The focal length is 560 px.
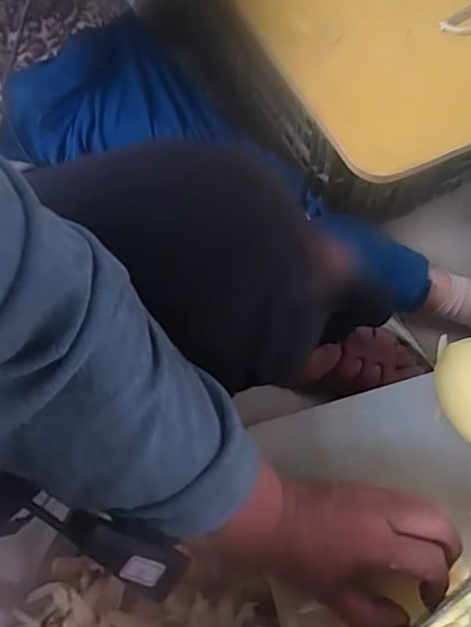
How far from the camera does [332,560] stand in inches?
13.88

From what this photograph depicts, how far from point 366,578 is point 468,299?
0.399 m

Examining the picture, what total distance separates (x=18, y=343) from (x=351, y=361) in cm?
51.6

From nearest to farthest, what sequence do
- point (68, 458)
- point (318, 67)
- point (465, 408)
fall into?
point (68, 458), point (465, 408), point (318, 67)

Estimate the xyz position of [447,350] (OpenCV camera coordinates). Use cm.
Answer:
(16.5, 2.8, 42.8)

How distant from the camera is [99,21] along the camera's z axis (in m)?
0.614

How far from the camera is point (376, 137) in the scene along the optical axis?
60.5cm

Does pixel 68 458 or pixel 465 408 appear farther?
pixel 465 408

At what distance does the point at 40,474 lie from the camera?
27.7 centimetres

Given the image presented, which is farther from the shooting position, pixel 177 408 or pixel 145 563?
pixel 145 563

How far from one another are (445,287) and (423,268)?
35mm

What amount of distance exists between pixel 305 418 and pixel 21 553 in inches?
16.68

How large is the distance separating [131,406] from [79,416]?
0.073 ft

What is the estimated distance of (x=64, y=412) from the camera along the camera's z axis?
25.2cm

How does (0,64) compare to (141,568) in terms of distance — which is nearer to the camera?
(141,568)

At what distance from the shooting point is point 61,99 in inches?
22.93

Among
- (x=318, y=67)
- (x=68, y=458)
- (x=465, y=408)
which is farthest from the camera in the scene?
(x=318, y=67)

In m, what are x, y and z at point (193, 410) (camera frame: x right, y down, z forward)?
(-0.021, 0.050, 0.297)

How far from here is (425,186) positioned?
82.5 cm

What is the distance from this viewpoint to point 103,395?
0.820 feet

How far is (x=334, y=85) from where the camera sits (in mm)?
618

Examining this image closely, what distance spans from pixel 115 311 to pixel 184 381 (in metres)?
0.069

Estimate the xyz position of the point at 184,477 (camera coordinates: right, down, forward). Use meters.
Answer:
(-0.026, 0.084, 0.298)
